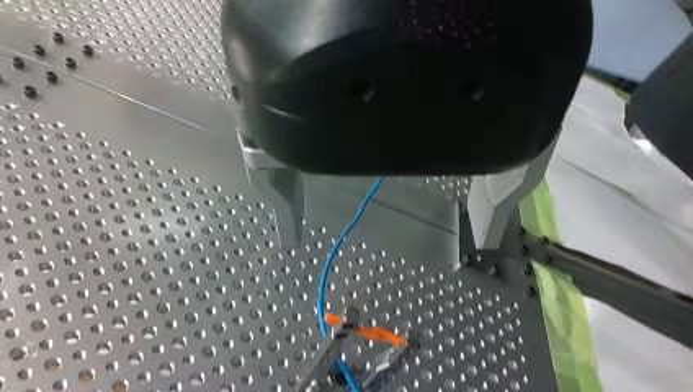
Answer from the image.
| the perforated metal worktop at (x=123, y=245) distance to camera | 36.4 centimeters |
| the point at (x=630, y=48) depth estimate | 115.7 centimeters |
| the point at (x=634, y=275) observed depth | 60.3 centimeters |
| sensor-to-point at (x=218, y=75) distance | 55.8 centimeters |
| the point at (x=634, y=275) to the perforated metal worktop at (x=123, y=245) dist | 56.5 centimeters |
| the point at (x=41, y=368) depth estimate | 28.8 centimeters |
